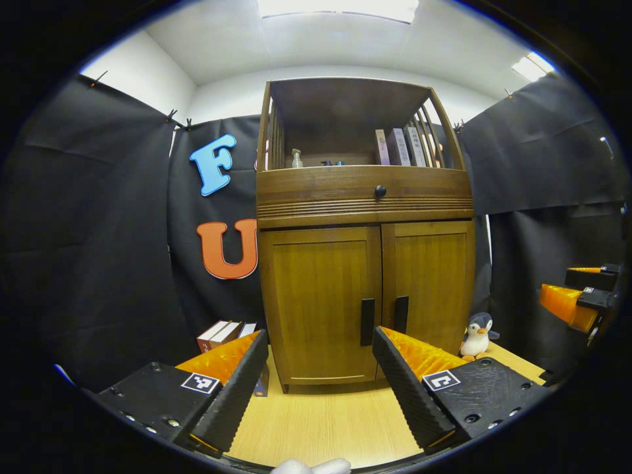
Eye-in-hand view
Operator: What depth would a depth sensor at the camera report for the spot at pixel 436,213? [cm]
Robot: The depth of the spot at pixel 436,213 is 43.8 cm.
Operator: camera to the spot at pixel 217,176 distance pls
[cm]
Robot: From the viewpoint of this photo, the spot at pixel 217,176 is 90.0 cm away.
Operator: I need to know if the spot at pixel 413,126 is closer than 39 cm to the camera. True or false?
Robot: false
Operator: Can you tell how far the spot at pixel 364,223 is from the camera? [cm]
Robot: In camera coordinates, the spot at pixel 364,223 has a depth of 44.5 cm.
Operator: How far is the spot at pixel 436,213 located from the spot at pixel 413,200? [cm]
Robot: The spot at pixel 436,213 and the spot at pixel 413,200 sit about 6.9 cm from each other.
Operator: Looking at this photo, what's the depth of the spot at pixel 365,394? [cm]
Robot: The distance between the camera and the spot at pixel 365,394 comes out to 45.6 cm.
Operator: In the actual world, the spot at pixel 365,394 is how far from the spot at pixel 364,223? [cm]
Robot: In the real scene, the spot at pixel 365,394 and the spot at pixel 364,223 are separated by 57.5 cm, point to point.
